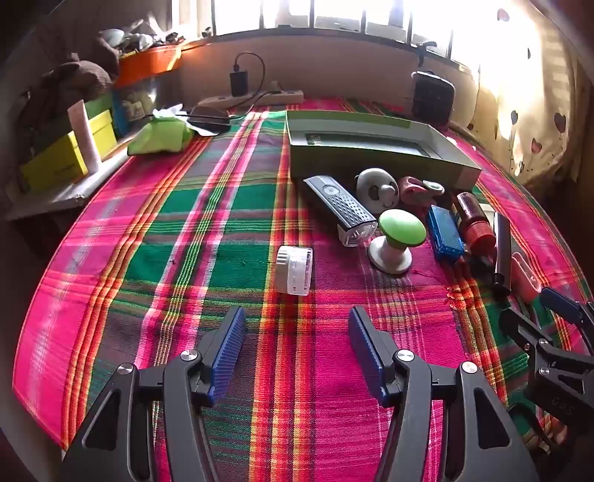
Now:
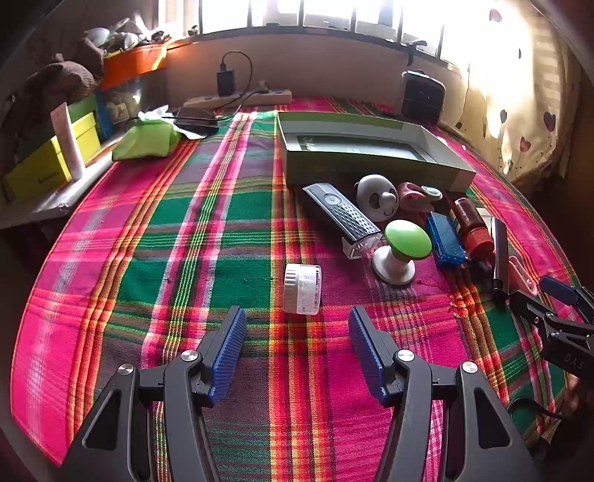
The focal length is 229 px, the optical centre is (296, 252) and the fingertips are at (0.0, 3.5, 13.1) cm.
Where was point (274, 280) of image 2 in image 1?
[270, 263]
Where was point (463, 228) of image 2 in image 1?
[464, 221]
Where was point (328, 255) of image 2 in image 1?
[325, 242]
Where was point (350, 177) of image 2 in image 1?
[352, 171]
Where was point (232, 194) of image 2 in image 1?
[238, 186]
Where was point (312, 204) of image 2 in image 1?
[311, 194]
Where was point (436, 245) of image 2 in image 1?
[434, 237]
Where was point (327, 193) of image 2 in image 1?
[327, 184]
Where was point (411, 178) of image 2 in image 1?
[413, 173]
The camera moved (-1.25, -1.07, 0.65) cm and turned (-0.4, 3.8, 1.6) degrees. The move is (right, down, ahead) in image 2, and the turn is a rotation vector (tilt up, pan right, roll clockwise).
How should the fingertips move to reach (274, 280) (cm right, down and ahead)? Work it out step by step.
In image 1: (270, 263)
Lens distortion: small
Without the rotation = (270, 263) rotated by (0.4, -3.8, -1.6) degrees = (255, 262)
Disparity in x = 255 - 274 = -19 px
Pixels from centre = 255 - 296 = -41 px
Depth = (focal length · move right - pixels from centre · move ahead) / disparity = (229 · (-1.25) - (-41) · 0.65) / (-19) = (-286.25 - (-26.65)) / (-19) = -259.6 / (-19) = 13.7 cm
Right of the camera = (x - centre x) · depth / focal length = (274 - 296) · 13.7 / 229 = -1.3 cm
Down from the camera = (y - centre y) · depth / focal length = (280 - 252) · 13.7 / 229 = 1.7 cm
From the fingertips = (right, down, depth) - fingertips = (-1.3, 1.7, 13.7) - (0.0, 3.5, 13.1) = (-1.3, -1.8, 0.6) cm
Between the fingers? maybe
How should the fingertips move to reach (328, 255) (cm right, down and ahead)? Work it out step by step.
In image 1: (325, 242)
Lens distortion: small
Without the rotation = (325, 242) rotated by (0.4, -3.8, -1.6) degrees = (309, 240)
Disparity in x = 309 - 328 = -19 px
Pixels from centre = 309 - 296 = 13 px
Depth = (focal length · move right - pixels from centre · move ahead) / disparity = (229 · (-1.25) - 13 · 0.65) / (-19) = (-286.25 - 8.45) / (-19) = -294.7 / (-19) = 15.5 cm
Right of the camera = (x - centre x) · depth / focal length = (328 - 296) · 15.5 / 229 = 2.2 cm
Down from the camera = (y - centre y) · depth / focal length = (255 - 252) · 15.5 / 229 = 0.2 cm
From the fingertips = (right, down, depth) - fingertips = (2.2, 0.2, 15.5) - (0.0, 3.5, 13.1) = (2.2, -3.3, 2.4) cm
Between the fingers? no
